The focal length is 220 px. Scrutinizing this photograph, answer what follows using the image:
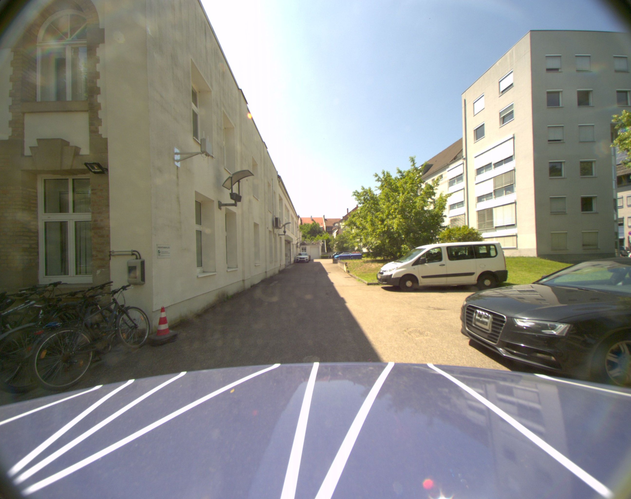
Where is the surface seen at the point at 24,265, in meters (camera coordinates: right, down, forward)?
(-5.75, 0.26, 4.36)

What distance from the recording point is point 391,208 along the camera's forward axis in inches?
657

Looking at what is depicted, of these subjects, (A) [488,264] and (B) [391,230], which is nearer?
(A) [488,264]

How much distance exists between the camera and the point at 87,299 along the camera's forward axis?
139 inches

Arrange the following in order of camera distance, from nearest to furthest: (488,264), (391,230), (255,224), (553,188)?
(488,264)
(255,224)
(391,230)
(553,188)

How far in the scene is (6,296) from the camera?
4.22 meters

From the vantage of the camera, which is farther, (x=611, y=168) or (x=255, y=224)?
(x=611, y=168)

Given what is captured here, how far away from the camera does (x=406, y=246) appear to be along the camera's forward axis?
16.4m

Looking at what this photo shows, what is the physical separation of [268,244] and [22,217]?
422 inches

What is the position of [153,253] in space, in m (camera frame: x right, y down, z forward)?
(-3.21, 0.02, 4.35)

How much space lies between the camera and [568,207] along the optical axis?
1911 cm

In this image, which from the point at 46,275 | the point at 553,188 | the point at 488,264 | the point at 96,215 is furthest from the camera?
the point at 553,188

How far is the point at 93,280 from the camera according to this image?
426cm

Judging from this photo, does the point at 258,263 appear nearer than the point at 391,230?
Yes

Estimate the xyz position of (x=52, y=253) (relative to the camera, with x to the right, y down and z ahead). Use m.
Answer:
(-5.77, 0.02, 4.85)

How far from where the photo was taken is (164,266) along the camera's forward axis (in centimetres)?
460

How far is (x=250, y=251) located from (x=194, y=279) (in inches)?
202

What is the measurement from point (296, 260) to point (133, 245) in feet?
113

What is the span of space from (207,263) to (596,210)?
1198 inches

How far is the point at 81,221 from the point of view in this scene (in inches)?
177

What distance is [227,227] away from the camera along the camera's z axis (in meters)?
8.86

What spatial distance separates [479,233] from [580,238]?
7321mm

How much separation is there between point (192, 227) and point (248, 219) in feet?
14.8
